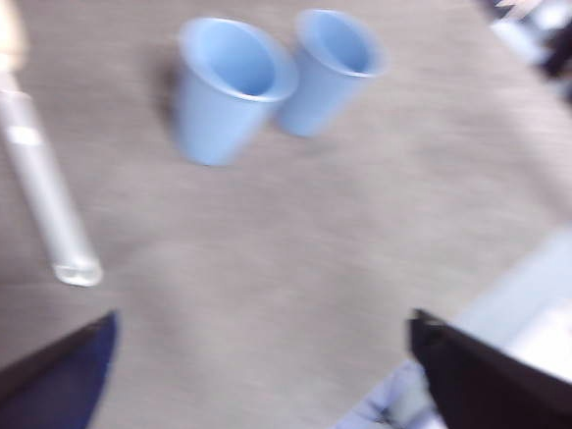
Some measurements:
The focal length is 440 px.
1. Does the brush located at (37,177) lie closer than 200 mm to the tips of the claw?
Nope.
